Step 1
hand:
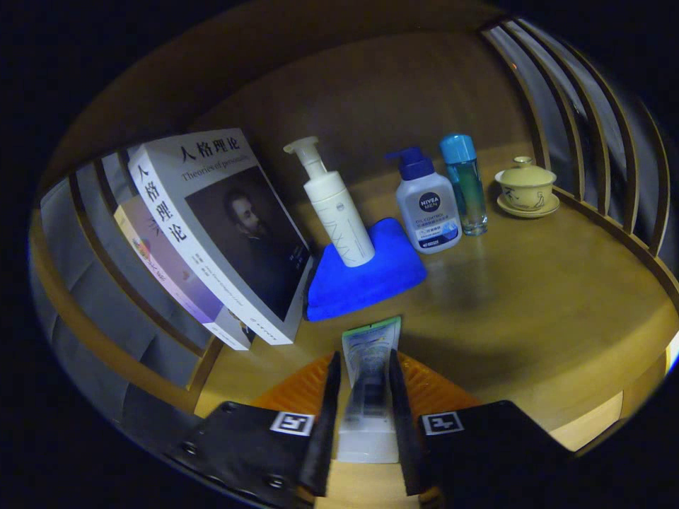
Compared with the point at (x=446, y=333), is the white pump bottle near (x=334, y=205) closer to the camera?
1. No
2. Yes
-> 1
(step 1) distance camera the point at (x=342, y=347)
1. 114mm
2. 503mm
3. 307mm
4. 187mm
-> 4
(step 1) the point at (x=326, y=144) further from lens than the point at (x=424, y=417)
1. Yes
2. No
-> 1
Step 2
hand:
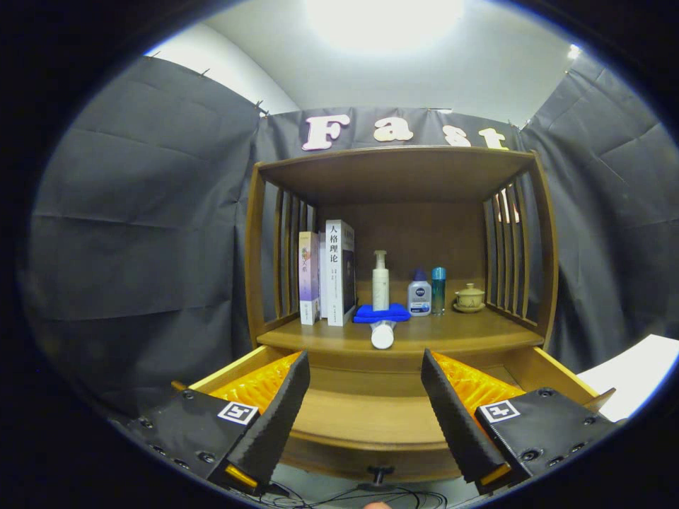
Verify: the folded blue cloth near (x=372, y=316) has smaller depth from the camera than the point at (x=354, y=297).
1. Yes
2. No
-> 1
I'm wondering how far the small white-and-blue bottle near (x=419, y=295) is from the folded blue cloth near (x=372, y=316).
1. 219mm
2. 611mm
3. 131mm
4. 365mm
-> 3
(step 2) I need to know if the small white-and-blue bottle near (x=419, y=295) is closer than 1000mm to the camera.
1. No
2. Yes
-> 2
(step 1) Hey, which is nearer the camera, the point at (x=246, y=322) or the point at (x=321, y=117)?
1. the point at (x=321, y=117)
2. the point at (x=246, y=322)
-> 2
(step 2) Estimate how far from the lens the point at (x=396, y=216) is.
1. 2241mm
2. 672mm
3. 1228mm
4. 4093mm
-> 2
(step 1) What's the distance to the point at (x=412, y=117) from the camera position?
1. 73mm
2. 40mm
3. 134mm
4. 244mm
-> 4
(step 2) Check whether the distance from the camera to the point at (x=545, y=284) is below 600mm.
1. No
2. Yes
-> 2
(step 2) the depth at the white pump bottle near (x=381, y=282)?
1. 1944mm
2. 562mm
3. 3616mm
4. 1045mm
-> 2
